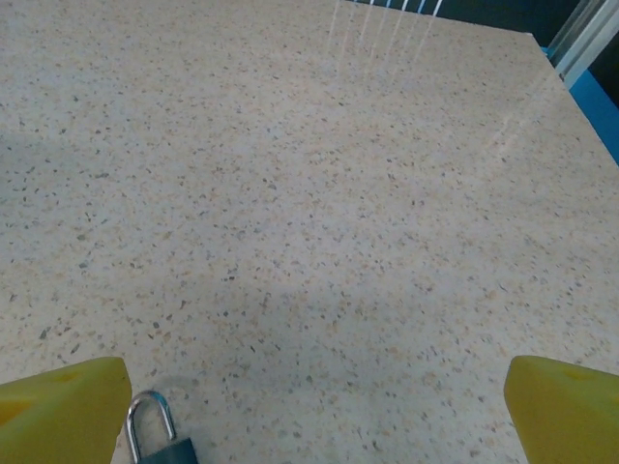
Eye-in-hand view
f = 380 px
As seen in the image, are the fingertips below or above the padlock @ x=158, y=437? above
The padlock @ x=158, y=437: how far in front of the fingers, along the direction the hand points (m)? 0.03 m
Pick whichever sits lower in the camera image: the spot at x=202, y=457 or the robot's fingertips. the spot at x=202, y=457
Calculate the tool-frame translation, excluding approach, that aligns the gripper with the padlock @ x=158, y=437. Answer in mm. 65 mm left, 71 mm down
